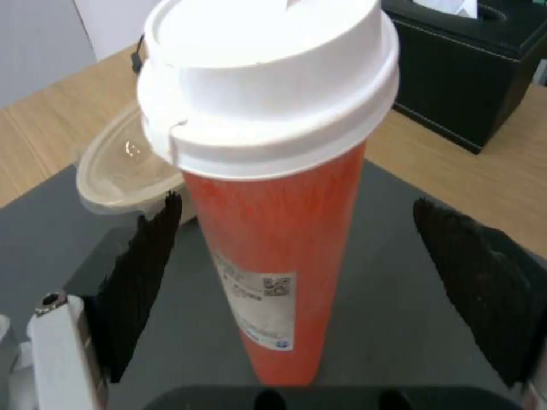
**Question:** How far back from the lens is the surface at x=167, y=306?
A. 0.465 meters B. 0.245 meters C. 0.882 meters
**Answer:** B

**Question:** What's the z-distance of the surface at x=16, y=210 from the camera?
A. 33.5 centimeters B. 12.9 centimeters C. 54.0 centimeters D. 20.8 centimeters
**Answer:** A

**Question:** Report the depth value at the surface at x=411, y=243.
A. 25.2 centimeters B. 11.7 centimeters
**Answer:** A

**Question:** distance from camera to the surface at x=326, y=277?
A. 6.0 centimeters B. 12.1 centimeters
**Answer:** B

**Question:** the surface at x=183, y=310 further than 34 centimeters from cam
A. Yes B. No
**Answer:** B

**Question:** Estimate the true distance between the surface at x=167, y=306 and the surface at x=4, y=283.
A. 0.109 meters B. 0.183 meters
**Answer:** B

